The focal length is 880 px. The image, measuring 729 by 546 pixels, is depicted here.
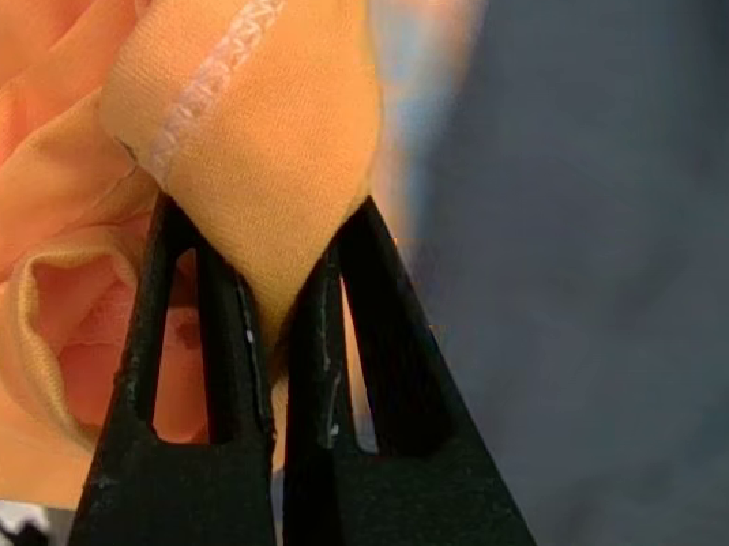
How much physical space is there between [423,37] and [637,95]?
0.07 metres

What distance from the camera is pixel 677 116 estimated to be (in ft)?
0.95

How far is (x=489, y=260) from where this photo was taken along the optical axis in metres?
0.29

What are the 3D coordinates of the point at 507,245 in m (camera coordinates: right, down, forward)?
(0.043, -0.009, 0.290)

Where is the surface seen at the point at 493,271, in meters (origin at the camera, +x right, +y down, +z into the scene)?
(0.039, -0.001, 0.292)

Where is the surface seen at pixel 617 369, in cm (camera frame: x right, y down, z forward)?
(8.2, 3.2, 32.2)

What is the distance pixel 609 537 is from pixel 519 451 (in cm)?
6.0

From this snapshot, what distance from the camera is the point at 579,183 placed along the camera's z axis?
0.29 m

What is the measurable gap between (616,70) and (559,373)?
0.333 ft

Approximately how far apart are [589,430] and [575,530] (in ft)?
0.15

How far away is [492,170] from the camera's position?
0.28 m

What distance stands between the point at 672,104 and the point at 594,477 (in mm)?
135

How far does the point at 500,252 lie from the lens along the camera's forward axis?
0.29m

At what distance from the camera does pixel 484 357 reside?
0.998 feet

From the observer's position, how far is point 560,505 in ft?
1.12

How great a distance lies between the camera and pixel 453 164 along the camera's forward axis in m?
0.27

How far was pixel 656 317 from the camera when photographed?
1.041 ft
